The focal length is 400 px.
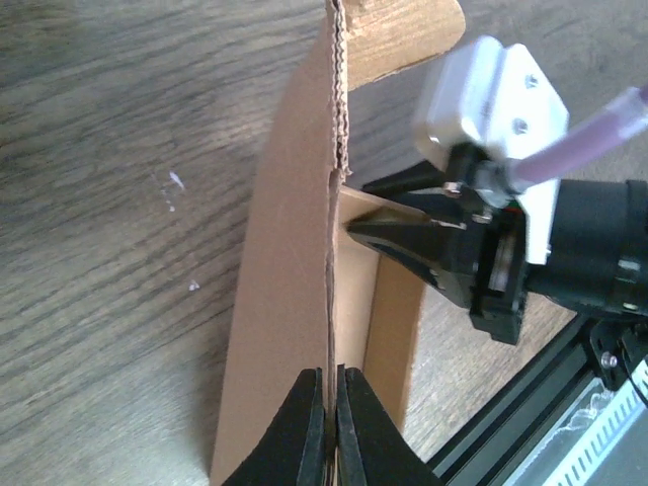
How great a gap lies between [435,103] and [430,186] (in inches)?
3.33

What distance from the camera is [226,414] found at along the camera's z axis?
0.717 feet

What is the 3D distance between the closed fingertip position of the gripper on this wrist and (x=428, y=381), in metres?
0.230

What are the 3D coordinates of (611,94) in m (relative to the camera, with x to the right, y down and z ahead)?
(0.305, -0.163, 0.422)

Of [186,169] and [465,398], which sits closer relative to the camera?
[186,169]

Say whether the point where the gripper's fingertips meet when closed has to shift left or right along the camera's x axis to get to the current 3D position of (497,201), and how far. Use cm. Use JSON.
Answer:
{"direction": "right", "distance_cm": 5.4}

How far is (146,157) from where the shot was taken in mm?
228

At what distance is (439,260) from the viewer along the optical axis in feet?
0.586

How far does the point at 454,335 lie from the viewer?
314mm

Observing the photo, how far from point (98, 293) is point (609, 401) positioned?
0.452 metres

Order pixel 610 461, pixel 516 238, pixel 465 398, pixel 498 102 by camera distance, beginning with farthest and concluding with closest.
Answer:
pixel 610 461
pixel 465 398
pixel 516 238
pixel 498 102

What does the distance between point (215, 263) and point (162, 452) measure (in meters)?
0.110

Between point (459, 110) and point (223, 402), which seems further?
point (223, 402)

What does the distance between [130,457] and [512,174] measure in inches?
9.25

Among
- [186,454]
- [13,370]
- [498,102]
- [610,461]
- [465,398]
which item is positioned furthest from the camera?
[610,461]

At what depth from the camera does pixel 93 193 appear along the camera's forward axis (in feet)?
0.709

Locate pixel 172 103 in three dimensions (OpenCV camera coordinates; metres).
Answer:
(-0.093, -0.085, 0.236)

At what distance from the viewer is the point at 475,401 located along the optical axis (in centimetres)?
32.0

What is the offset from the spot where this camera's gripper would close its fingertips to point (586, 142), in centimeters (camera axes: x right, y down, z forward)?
(6.6, -6.2, 0.6)

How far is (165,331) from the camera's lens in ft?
0.745

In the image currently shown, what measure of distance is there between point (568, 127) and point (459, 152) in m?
0.335

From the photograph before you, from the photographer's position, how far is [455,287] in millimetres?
185

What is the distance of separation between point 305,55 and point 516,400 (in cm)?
32.6

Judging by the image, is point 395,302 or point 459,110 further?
point 395,302

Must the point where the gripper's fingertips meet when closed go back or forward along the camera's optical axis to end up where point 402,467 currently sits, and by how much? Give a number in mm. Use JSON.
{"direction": "back", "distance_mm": 43}

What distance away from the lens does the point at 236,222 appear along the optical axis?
0.248 m

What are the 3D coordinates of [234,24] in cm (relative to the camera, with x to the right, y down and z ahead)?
(-6.1, -14.4, 25.5)
